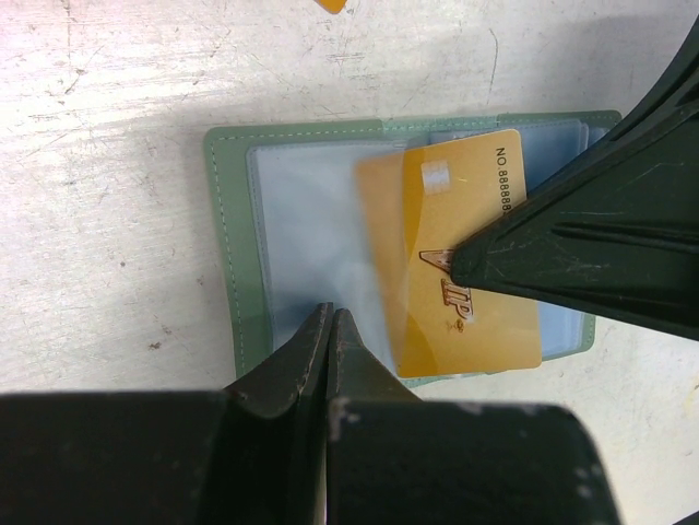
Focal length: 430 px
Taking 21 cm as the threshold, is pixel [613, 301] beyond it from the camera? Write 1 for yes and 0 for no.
0
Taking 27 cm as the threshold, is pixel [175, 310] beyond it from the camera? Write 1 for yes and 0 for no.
0
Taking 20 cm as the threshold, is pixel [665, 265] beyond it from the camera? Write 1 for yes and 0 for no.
0
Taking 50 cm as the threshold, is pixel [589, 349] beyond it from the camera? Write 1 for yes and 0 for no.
0
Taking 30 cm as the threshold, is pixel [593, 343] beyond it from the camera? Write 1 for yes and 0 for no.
0
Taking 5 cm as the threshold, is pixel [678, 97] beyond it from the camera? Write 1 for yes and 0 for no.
1
